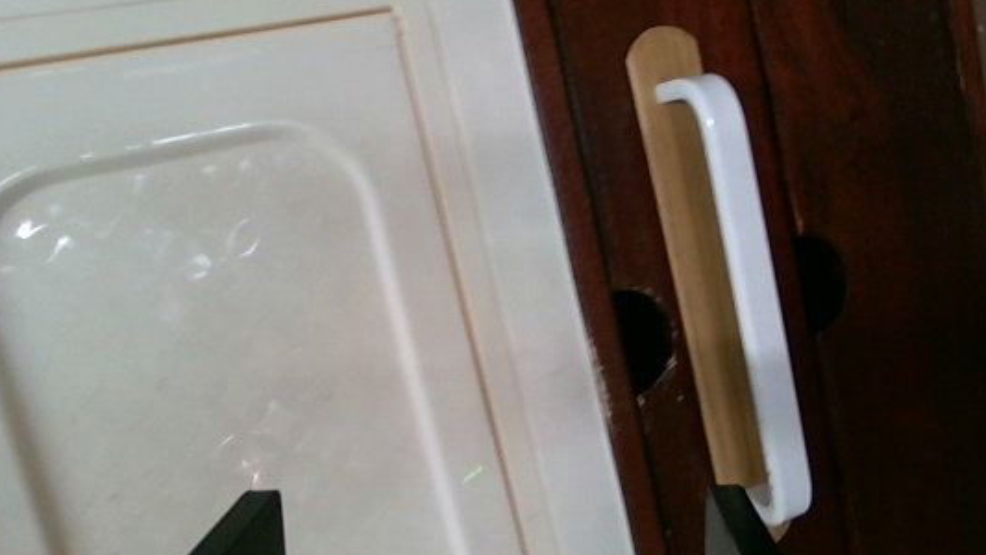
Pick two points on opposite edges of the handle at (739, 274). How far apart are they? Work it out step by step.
Physical span: about 15.7 cm
Endpoints: (694, 77), (795, 515)
Span in pixels = sqrt((795 - 694)^2 + (515 - 77)^2) = 449 px
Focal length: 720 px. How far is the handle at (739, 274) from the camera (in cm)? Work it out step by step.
Distance = focal length * physical span / span in pixels = 720 * 15.7 / 449 = 25.2 cm
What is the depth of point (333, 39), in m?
0.23
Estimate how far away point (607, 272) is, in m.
0.26
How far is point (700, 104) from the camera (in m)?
0.23
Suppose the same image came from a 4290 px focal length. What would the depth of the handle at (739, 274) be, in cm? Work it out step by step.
Distance = focal length * physical span / span in pixels = 4290 * 15.7 / 449 = 150.0 cm
